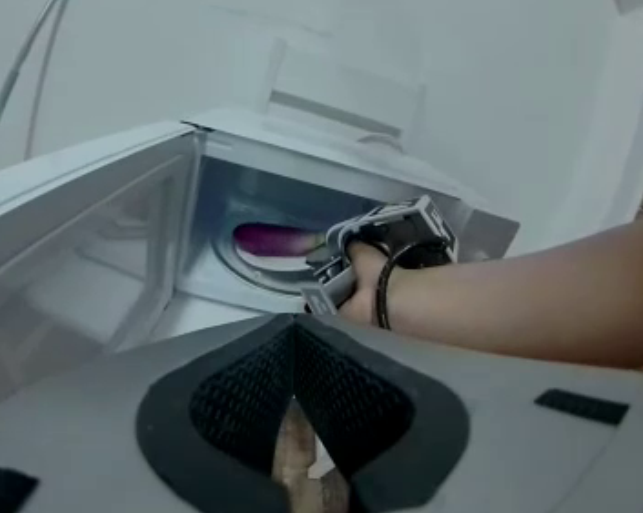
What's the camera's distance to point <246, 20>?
41.0 cm
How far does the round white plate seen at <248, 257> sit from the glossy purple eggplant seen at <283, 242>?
6.2 cm
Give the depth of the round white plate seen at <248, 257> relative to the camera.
43.7 cm
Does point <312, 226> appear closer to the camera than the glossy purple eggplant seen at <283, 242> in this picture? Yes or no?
No
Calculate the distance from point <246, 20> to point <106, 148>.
50.4 cm
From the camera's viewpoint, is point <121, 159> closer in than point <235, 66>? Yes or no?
Yes
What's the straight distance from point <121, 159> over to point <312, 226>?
45.0 cm
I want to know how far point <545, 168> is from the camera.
69.8 cm
